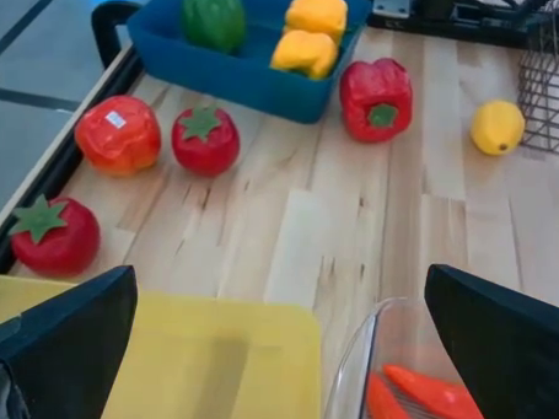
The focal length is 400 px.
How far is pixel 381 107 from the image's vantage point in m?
0.420

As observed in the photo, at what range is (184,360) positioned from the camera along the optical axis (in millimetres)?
307

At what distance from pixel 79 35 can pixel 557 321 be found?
7.675 feet

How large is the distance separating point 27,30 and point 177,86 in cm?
201.3

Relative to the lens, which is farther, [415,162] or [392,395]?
[415,162]

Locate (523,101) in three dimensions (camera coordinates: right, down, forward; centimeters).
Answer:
(29.8, -13.2, 51.5)

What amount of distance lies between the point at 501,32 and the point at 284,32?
0.996ft

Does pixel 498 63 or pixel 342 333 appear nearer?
pixel 342 333

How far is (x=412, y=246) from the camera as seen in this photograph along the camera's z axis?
38.6cm

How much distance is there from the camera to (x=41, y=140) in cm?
151.1

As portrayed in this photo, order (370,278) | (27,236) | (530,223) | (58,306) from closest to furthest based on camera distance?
(58,306) < (27,236) < (370,278) < (530,223)

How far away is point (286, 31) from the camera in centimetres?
50.9

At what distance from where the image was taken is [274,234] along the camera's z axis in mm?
381

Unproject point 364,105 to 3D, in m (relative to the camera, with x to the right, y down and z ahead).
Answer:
(0.086, -0.107, 0.419)

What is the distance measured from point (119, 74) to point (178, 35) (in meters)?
0.099

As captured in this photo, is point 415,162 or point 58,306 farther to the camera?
point 415,162

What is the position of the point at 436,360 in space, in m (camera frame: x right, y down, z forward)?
(0.125, 0.121, 0.326)

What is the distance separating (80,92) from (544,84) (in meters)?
1.713

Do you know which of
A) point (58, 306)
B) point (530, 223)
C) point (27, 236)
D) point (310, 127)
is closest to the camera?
point (58, 306)

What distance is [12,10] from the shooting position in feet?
6.693

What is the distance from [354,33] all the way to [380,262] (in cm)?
28.8

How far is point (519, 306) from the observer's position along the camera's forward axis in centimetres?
8.2

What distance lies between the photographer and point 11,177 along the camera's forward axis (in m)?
1.398
